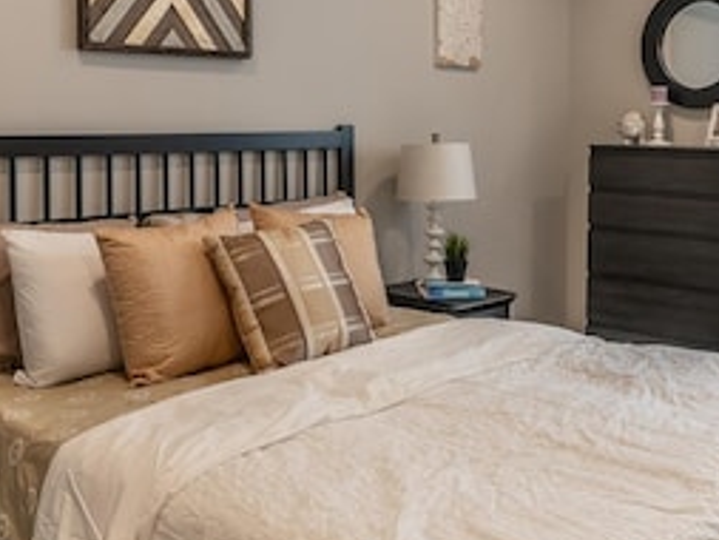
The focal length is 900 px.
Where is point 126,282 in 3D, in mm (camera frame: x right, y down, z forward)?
(-585, 19, 2468)

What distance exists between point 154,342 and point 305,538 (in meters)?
1.03

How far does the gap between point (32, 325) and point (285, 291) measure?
62 centimetres

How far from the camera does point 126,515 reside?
183 cm

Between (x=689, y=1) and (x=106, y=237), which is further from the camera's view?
(x=689, y=1)

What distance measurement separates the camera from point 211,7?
10.3 ft

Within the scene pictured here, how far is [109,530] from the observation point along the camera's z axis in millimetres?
1862

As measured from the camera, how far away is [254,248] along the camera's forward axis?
258 centimetres

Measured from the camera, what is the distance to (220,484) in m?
1.77

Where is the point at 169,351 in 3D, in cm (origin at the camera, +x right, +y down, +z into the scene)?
(-47, 19, 246)

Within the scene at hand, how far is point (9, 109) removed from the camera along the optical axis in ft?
9.13

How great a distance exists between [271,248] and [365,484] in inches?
39.7

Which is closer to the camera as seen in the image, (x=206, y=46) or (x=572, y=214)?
(x=206, y=46)

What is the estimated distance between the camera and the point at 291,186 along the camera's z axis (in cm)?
347

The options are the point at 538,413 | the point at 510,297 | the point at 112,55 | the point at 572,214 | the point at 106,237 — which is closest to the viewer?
the point at 538,413

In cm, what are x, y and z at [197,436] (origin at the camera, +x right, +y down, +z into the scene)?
(-31, 32, 196)

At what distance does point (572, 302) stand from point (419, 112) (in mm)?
1506

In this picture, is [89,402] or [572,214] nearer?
[89,402]

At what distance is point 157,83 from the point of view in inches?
122

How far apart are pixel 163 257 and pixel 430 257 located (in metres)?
1.47

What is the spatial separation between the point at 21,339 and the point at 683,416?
165cm

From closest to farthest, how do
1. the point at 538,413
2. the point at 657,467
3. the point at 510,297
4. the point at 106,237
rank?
the point at 657,467 → the point at 538,413 → the point at 106,237 → the point at 510,297

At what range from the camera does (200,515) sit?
1711mm
